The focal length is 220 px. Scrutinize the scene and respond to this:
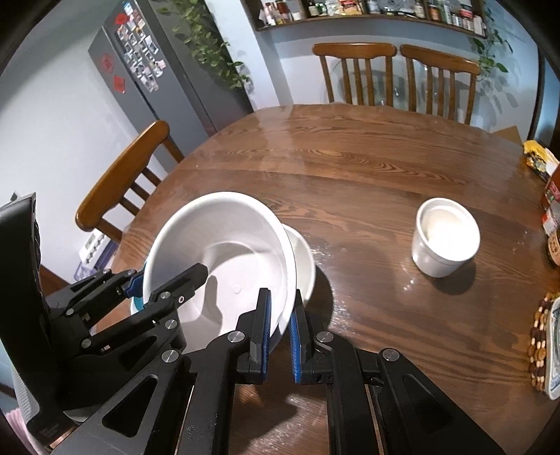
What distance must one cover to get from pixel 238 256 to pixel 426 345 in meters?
0.222

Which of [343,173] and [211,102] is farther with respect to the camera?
[211,102]

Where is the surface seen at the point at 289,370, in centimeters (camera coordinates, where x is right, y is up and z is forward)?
(1.3, -14.5, 20.9)

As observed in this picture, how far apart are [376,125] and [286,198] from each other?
0.295 m

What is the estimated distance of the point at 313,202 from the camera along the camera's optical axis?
0.333 metres

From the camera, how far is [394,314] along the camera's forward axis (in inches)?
8.22

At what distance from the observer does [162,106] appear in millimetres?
1043

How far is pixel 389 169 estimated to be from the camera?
32.7 cm

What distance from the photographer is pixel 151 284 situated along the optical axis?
138 mm

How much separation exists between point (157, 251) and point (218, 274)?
0.171ft

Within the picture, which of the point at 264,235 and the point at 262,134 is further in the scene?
the point at 262,134

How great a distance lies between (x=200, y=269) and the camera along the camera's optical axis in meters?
0.157

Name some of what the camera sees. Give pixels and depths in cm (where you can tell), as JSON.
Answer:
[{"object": "small white cup", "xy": [445, 238], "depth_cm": 21.6}, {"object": "smaller white bowl", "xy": [305, 259]}]

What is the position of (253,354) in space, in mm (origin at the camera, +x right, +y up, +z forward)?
(-9, -43, 73)

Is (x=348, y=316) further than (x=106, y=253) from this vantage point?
No

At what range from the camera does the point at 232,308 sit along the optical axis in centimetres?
15.4

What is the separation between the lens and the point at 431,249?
0.175 meters

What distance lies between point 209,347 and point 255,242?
0.095 m
